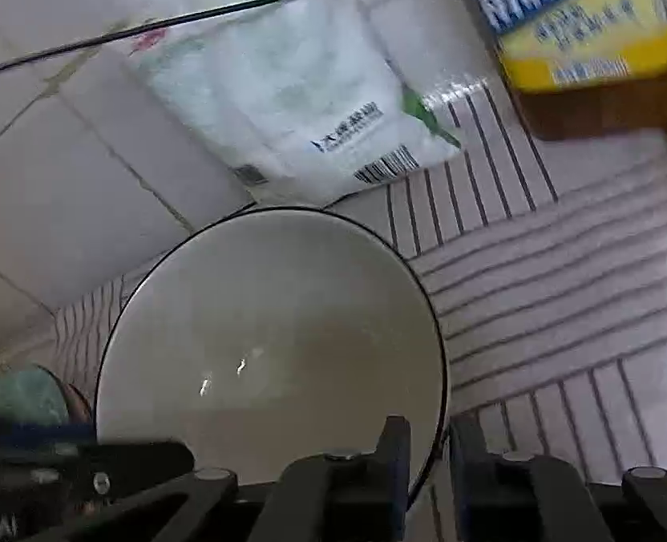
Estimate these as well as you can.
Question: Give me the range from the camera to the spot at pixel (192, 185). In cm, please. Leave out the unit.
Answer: 33.4

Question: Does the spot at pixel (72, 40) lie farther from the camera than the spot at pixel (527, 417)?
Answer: yes

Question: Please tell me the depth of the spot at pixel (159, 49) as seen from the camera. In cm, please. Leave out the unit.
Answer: 24.2

